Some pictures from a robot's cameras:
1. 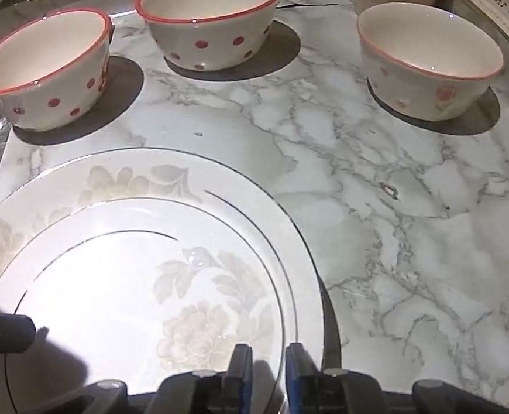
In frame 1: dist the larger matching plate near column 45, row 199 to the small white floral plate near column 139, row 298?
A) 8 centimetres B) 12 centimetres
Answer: A)
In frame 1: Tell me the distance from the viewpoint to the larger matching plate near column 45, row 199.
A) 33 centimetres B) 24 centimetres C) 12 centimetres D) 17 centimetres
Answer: B)
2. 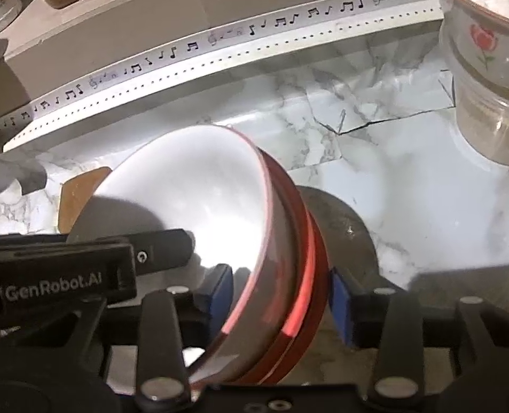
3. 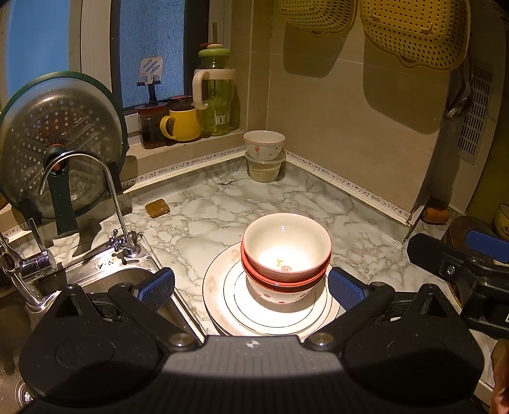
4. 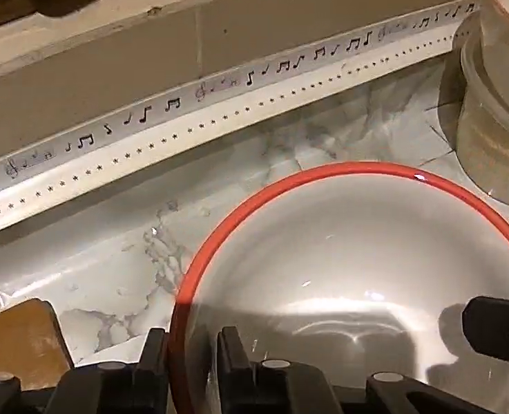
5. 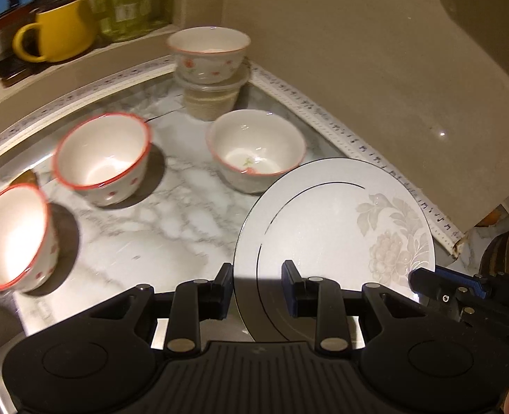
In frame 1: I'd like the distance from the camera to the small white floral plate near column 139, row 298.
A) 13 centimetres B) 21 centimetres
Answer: B)
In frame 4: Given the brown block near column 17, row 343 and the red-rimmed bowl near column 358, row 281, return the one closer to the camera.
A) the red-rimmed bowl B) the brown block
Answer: A)
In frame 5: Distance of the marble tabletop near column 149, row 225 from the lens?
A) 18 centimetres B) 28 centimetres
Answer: B)
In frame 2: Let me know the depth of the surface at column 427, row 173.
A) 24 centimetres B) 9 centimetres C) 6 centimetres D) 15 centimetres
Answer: A)
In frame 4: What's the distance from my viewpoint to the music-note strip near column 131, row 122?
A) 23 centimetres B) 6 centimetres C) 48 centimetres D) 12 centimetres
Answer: A)
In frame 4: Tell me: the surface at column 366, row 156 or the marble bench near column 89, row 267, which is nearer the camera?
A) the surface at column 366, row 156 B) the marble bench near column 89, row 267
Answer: B)
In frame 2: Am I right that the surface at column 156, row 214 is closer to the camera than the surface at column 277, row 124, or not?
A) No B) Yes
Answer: B)
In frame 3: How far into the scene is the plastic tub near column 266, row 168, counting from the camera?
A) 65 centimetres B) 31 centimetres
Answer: A)
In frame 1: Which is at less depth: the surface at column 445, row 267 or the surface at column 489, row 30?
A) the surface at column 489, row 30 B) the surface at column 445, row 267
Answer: B)
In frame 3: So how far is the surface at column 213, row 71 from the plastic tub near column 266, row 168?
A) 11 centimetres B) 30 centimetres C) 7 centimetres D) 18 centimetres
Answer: B)
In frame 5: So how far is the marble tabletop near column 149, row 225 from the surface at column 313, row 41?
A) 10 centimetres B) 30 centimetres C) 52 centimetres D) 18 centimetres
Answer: B)
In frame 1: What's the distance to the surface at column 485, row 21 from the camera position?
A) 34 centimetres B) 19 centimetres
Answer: A)
